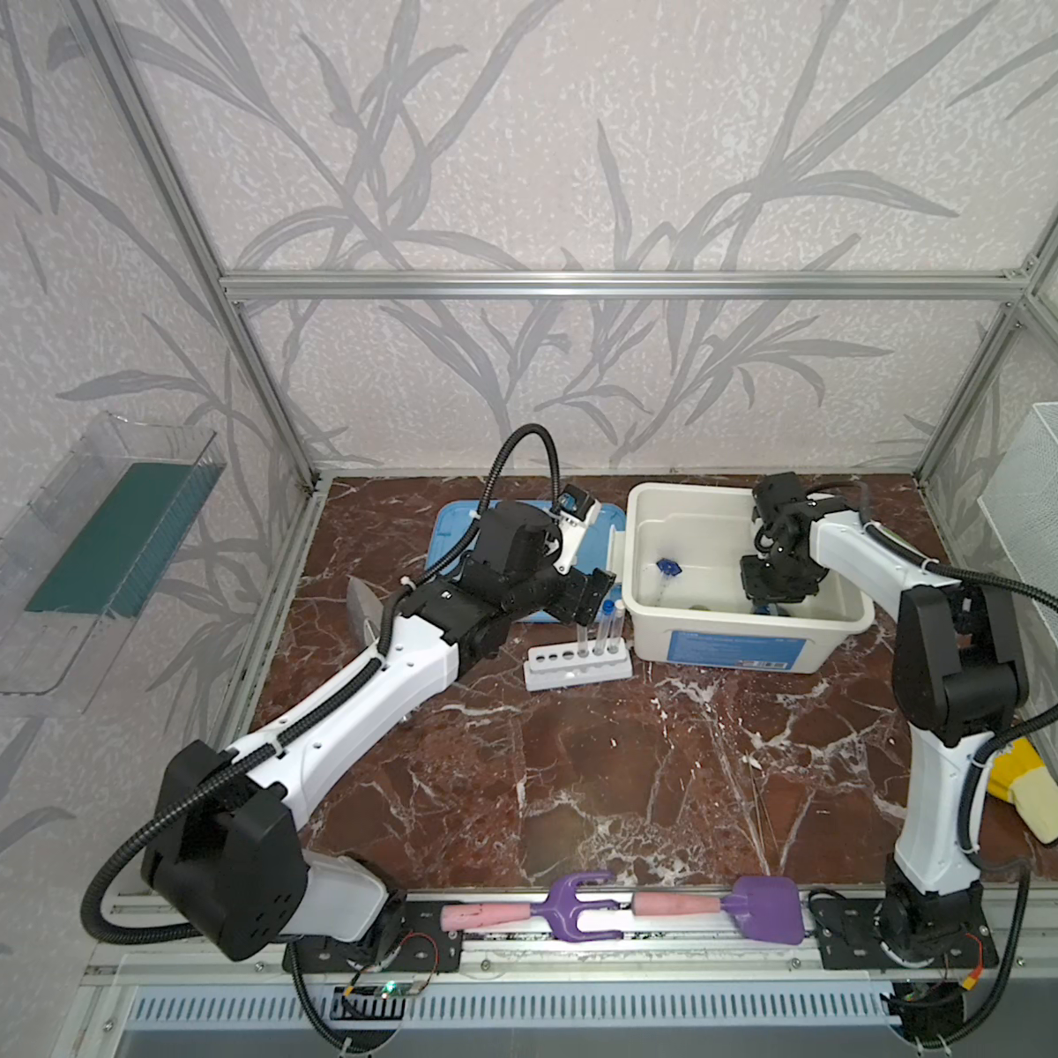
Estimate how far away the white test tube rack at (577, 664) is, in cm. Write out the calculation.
Edges: (522, 670), (632, 658)
Actual span ≈ 16.2 cm
Span in pixels = √((632 − 522)² + (670 − 658)²) = 111 px
Focal length ≈ 650 px
Depth = focal length × actual span / span in pixels = 650 × 16.2 / 111 = 94.9 cm
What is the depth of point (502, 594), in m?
0.614
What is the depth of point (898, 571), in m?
0.614
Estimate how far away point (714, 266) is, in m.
0.979
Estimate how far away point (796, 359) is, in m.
1.110
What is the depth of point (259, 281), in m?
0.964
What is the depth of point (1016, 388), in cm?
104.3
